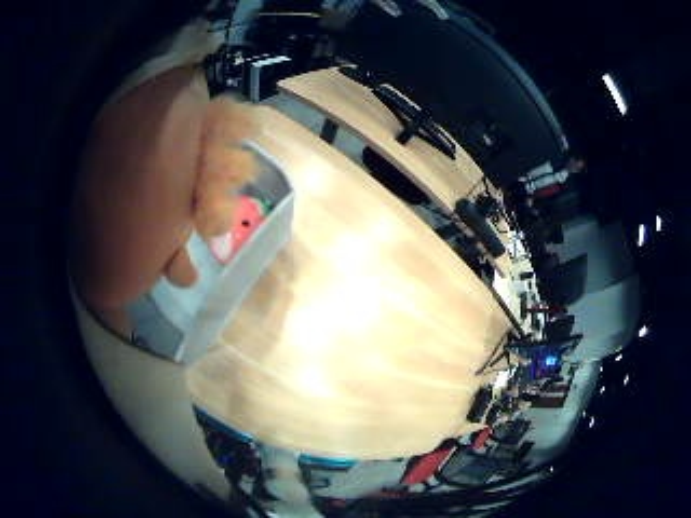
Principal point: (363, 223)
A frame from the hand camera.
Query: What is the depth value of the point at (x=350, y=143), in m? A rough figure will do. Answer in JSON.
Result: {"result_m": 1.39}
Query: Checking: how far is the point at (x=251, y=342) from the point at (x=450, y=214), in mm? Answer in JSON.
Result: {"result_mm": 631}
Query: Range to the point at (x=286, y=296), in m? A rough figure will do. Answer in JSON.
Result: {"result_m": 0.29}
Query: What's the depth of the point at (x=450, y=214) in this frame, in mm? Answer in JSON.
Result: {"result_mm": 495}
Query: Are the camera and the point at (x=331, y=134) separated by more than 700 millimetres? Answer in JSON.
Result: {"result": true}
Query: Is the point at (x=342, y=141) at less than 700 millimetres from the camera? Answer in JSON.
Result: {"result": false}
